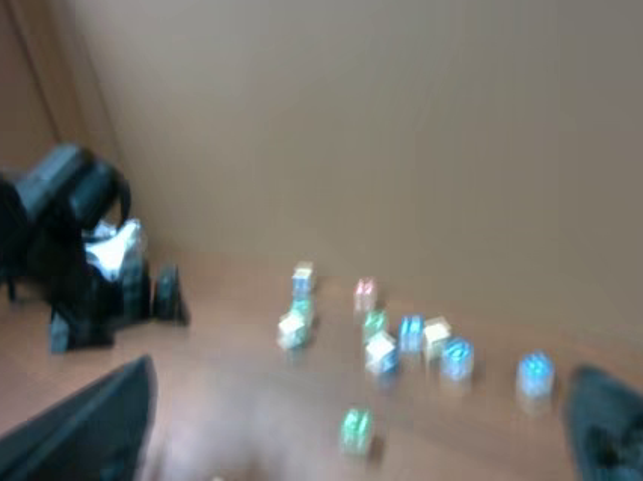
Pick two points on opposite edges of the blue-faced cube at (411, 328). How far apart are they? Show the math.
Physical span ~ 5.1 cm
Edges: (411, 315), (411, 353)
Apparent span = 353 - 315 = 38 px
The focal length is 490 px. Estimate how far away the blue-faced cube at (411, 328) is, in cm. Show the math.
Distance from the camera = focal length * physical span / apparent span = 490 * 5.1 / 38 = 65.8 cm
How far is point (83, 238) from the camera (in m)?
0.46
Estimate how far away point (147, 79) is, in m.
0.89
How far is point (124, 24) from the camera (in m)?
0.85
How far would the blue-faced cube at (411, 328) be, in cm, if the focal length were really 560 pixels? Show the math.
Distance from the camera = focal length * physical span / apparent span = 560 * 5.1 / 38 = 75.2 cm
